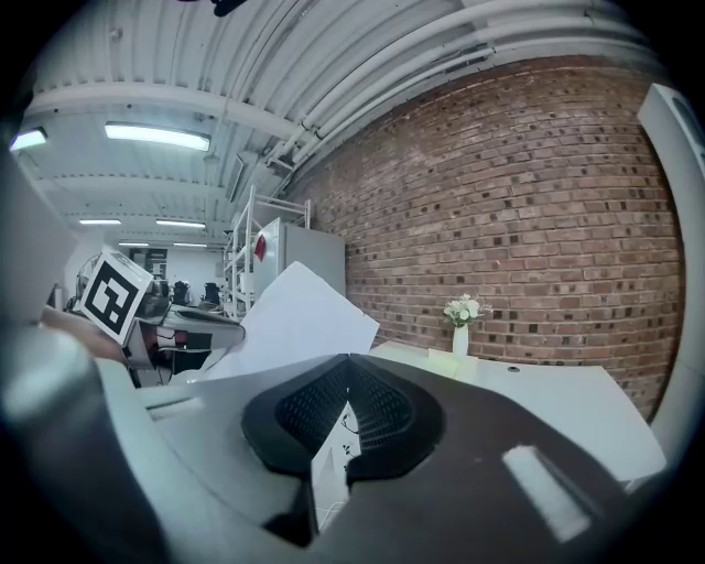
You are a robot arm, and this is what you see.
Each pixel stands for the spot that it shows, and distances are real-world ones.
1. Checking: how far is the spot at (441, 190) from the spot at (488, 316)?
Roughly 728 mm in a straight line.
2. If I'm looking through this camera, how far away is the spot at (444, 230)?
Roughly 829 mm.
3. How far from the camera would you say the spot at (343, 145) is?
The spot at (343, 145) sits about 1418 mm away.
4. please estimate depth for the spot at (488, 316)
About 671 mm from the camera.
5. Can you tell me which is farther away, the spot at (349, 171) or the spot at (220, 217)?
The spot at (220, 217).
